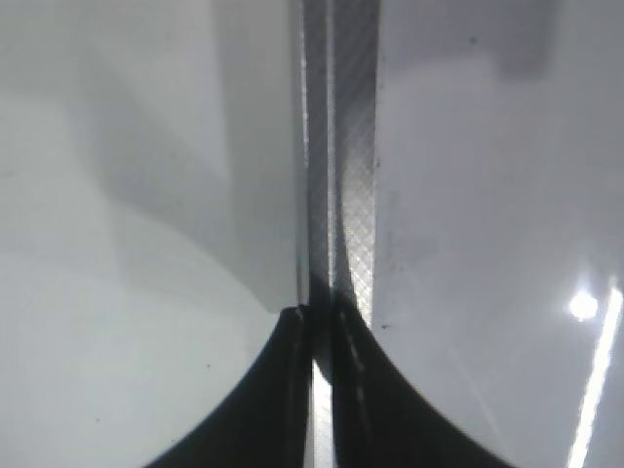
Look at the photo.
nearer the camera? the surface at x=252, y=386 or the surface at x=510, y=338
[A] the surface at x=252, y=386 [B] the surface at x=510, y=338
[A] the surface at x=252, y=386
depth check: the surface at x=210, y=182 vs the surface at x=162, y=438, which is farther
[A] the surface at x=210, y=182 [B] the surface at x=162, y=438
[B] the surface at x=162, y=438
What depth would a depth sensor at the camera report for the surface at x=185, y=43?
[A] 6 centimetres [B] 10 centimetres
[B] 10 centimetres
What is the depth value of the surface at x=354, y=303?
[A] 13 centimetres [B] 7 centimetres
[A] 13 centimetres
